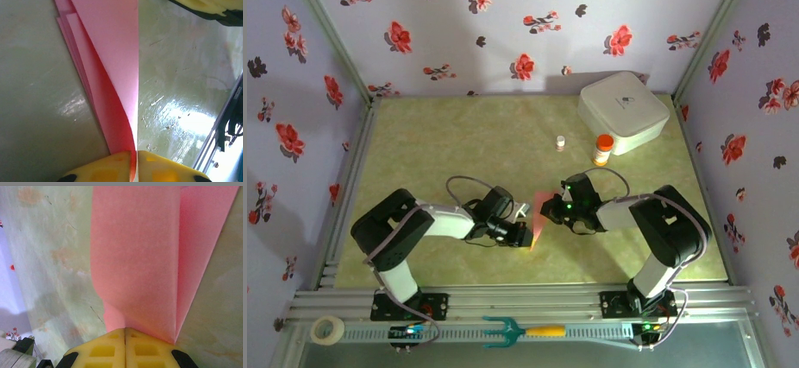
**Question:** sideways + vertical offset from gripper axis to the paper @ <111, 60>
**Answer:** 1.1 centimetres to the left and 5.1 centimetres up, roughly.

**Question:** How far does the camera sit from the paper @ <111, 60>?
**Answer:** About 7.5 centimetres from the camera.

